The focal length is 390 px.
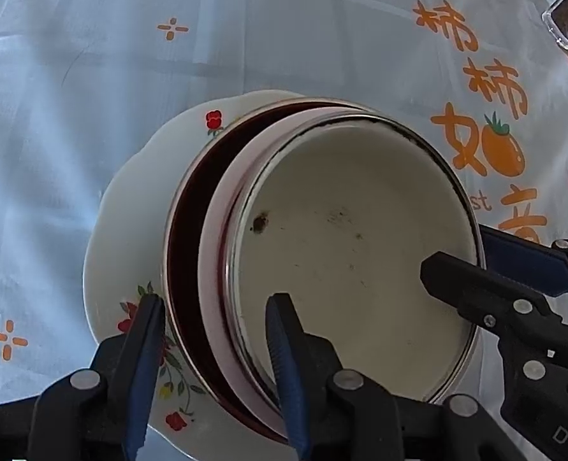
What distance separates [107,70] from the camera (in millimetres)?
210

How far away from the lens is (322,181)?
0.16m

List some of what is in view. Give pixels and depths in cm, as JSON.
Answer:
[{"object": "dark red bowl", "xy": [192, 249], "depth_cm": 11.0}, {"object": "white enamel bowl", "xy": [354, 249], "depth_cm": 17.2}, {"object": "white flowered plate", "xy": [131, 204], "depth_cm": 15.8}]

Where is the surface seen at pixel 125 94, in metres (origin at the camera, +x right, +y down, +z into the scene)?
(-0.093, -0.081, 0.210)

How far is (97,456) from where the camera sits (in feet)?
0.21

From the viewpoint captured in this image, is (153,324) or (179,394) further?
(179,394)

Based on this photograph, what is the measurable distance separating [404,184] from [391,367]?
7.4cm

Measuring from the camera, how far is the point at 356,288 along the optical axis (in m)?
0.17

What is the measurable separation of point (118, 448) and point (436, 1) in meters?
0.42

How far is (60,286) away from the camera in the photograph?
0.17 m

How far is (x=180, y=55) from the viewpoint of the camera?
0.745 ft

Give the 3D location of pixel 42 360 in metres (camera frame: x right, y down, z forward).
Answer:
(-0.118, 0.069, 0.163)

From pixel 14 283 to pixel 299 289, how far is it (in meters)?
0.14

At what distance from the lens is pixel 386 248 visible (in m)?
0.17

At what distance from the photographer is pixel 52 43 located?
0.20 metres

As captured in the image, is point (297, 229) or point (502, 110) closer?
point (297, 229)
